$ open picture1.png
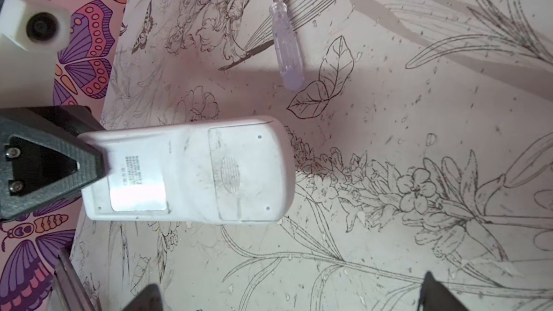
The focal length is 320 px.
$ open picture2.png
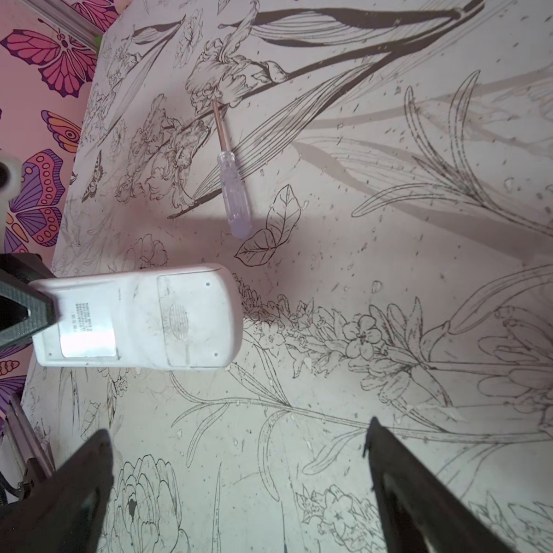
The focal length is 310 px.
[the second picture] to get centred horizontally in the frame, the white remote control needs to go right.
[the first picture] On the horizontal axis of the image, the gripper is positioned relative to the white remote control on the right.
